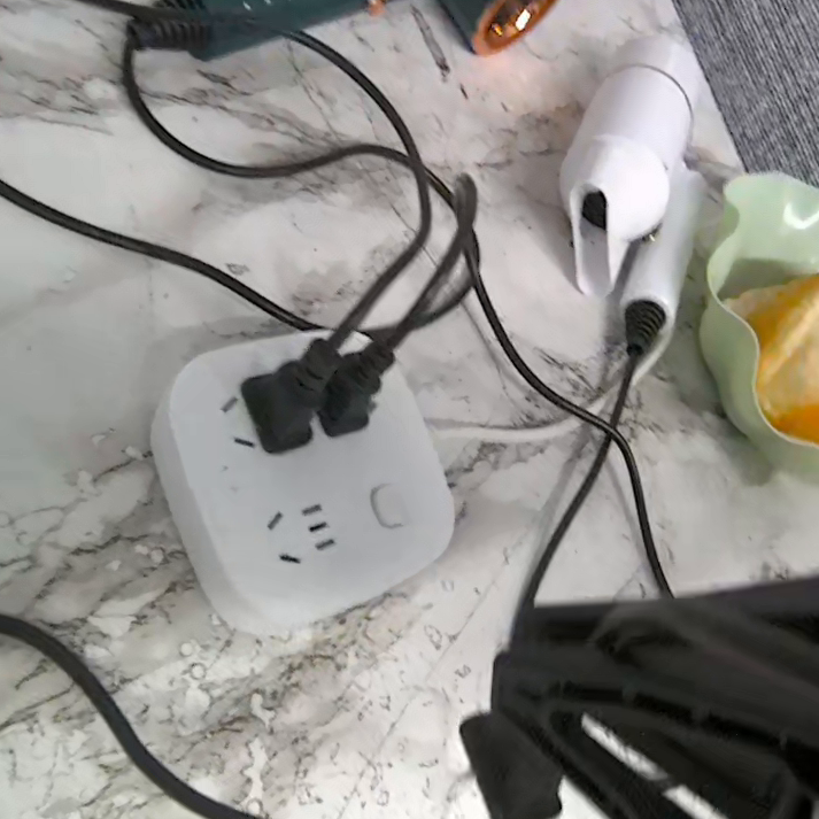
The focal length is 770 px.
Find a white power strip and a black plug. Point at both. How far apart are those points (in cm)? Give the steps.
White power strip: pixel (309, 525), depth: about 27.0 cm
Black plug: pixel (355, 387), depth: about 27.1 cm
Gap across the image: about 4.8 cm
Depth gap = 27.1 - 27.0 = 0.1 cm
Straight-line distance = sqrt(gap across the image^2 + depth gap^2) = sqrt(4.8^2 + 0.1^2) = 4.8 cm
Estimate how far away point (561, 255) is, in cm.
44.4
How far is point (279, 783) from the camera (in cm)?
26.5
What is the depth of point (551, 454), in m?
0.39
